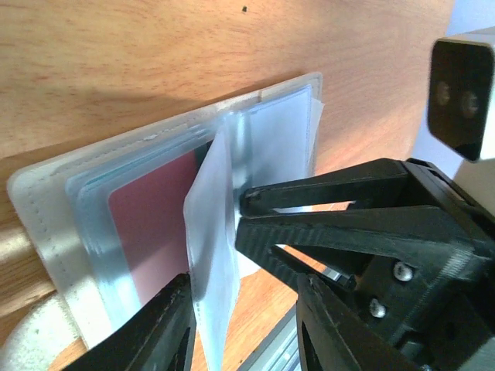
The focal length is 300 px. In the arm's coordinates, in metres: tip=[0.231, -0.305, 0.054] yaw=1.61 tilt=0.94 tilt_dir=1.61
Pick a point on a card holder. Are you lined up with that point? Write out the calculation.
Card holder: pixel (67, 197)
Where the gripper would land if lowered vertically: (203, 265)
Gap right in the picture ≈ -0.028 m
Gap up in the picture ≈ 0.032 m
Picture right, in the arm's axes = (cos(yaw), sin(yaw)) = (cos(1.61), sin(1.61)) = (-0.039, 0.999)
Picture up, in the arm's axes = (-sin(yaw), cos(yaw)) = (-0.999, -0.039)
Move = gap right × picture right + gap up × picture up = -0.028 × (-0.039, 0.999) + 0.032 × (-0.999, -0.039) = (-0.031, -0.029) m
New position = tip + move = (0.231, -0.305) + (-0.031, -0.029) = (0.200, -0.334) m
Length of the move = √((-0.031)² + (-0.029)²) = 0.042 m
Lined up (within 0.02 m)? 0.042 ≥ 0.02, so no
